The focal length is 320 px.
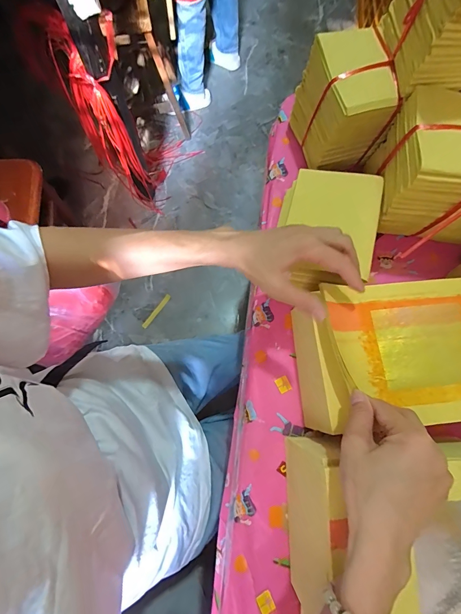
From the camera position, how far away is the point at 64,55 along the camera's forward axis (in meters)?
0.985

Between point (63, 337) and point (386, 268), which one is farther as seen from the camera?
point (63, 337)

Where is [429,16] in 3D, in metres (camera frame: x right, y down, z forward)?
(0.216, -0.317, 0.352)

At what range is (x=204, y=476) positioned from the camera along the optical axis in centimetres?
54.1

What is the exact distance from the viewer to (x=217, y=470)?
0.558 m

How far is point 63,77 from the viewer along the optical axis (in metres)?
1.053

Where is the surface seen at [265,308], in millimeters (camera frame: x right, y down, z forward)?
(51, 3, 472)

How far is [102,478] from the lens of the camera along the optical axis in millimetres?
322

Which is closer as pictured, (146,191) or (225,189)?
(146,191)

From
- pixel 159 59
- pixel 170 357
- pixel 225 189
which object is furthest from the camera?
pixel 225 189

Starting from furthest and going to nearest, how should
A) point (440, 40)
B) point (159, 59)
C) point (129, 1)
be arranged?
point (159, 59)
point (129, 1)
point (440, 40)

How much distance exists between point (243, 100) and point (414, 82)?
1.291m

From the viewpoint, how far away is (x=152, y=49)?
1095 mm

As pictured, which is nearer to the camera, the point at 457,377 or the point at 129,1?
the point at 457,377

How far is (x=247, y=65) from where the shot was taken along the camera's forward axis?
5.013 ft

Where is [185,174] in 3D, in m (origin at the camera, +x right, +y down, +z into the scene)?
(-0.199, -0.589, 1.433)

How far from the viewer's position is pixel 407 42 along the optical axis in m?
0.385

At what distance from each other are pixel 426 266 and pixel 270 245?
1.027 ft

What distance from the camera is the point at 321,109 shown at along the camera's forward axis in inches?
17.89

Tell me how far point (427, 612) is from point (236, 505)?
0.206 metres

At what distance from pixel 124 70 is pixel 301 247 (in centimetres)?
155.3

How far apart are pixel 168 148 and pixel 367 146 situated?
3.705ft

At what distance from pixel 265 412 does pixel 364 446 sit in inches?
7.21
